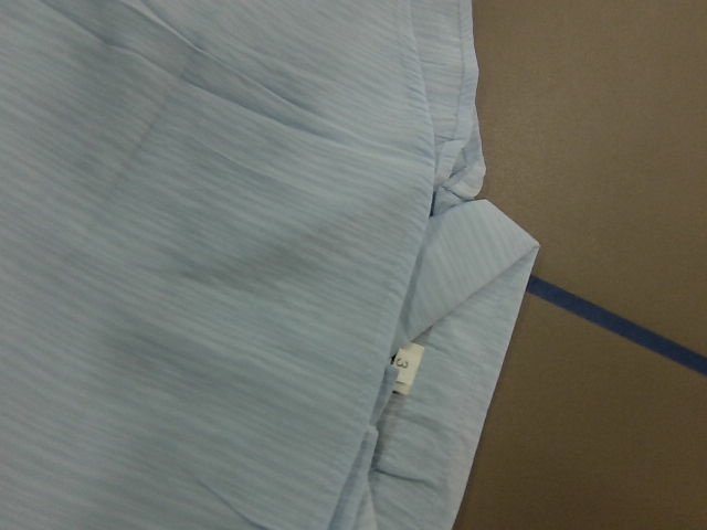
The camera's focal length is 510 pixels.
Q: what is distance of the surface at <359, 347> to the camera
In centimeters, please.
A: 25 centimeters
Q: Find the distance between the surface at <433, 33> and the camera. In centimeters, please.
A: 29 centimeters
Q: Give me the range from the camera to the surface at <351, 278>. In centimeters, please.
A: 25 centimeters
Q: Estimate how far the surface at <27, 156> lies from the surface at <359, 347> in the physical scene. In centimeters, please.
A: 18 centimeters
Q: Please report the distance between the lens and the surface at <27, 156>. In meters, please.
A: 0.24 meters
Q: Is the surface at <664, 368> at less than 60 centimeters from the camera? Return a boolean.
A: true
